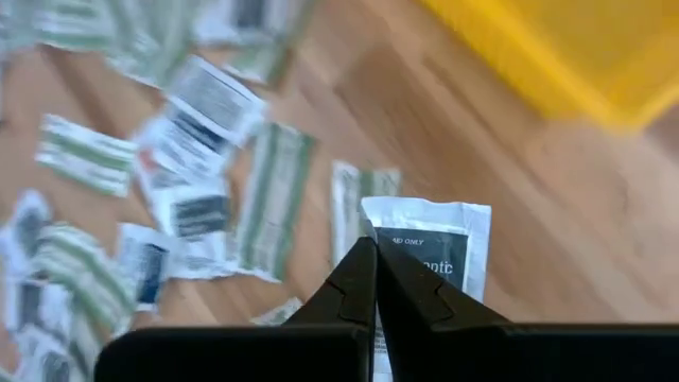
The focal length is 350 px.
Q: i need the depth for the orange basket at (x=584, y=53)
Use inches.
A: The orange basket at (x=584, y=53) sits about 5.9 inches away.
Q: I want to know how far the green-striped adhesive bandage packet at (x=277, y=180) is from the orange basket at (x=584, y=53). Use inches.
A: About 6.1 inches apart.
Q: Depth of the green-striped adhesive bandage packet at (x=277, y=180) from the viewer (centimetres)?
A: 18.5 centimetres.
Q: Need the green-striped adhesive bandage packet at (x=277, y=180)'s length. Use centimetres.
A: Around 8.1 centimetres long.
